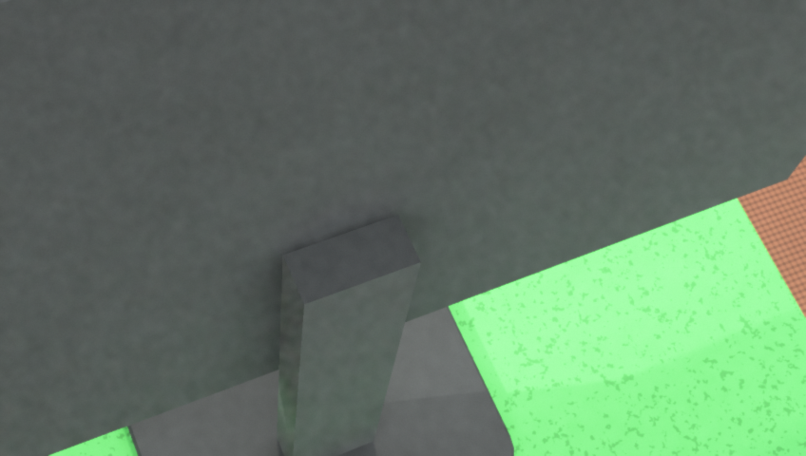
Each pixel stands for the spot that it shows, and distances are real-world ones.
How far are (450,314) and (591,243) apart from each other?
0.489 feet

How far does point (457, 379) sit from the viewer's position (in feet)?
2.73

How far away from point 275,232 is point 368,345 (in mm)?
117

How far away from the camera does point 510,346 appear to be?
0.86 m

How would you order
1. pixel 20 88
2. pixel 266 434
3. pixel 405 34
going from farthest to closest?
pixel 266 434 > pixel 405 34 > pixel 20 88

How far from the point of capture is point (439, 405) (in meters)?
0.82

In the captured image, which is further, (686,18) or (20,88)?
(686,18)

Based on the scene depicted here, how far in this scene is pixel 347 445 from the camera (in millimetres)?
789

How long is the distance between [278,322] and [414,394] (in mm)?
210

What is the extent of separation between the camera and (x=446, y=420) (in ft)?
2.69

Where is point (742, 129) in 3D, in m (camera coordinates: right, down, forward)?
(0.177, -0.051, 0.671)

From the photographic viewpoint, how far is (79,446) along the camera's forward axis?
798 millimetres

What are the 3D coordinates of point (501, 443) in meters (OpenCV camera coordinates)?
(0.062, 0.136, 0.815)

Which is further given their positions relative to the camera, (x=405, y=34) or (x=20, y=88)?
(x=405, y=34)

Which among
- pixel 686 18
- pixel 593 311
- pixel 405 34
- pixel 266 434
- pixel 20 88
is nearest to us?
pixel 20 88

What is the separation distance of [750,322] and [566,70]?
0.42 m

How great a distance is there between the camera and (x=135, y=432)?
796 mm

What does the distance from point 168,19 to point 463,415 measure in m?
0.49

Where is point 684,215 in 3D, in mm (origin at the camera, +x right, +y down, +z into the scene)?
(165, -8, 759)

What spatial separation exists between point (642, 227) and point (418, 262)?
0.22 metres

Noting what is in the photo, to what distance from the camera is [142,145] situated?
0.44m

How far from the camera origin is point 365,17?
16.72 inches

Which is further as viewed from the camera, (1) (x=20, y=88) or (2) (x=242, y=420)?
(2) (x=242, y=420)
